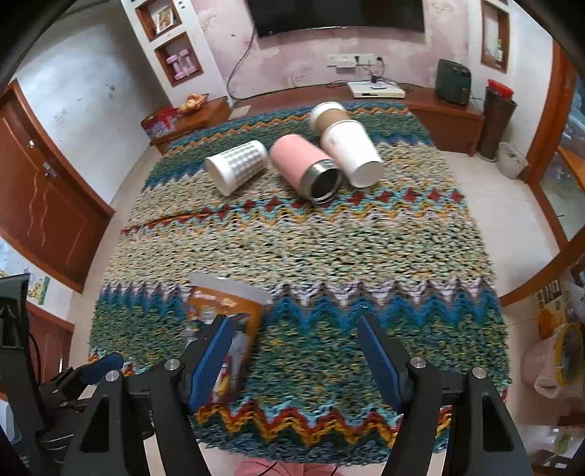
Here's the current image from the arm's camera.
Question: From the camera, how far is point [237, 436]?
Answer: Around 0.180 metres.

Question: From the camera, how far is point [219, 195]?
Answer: Around 0.358 metres.

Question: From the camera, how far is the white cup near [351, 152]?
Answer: Around 0.267 metres.

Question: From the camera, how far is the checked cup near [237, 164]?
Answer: Around 0.306 metres.

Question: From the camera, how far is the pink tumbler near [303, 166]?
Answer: Around 0.264 metres.

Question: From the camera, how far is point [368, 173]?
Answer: Around 0.273 metres.

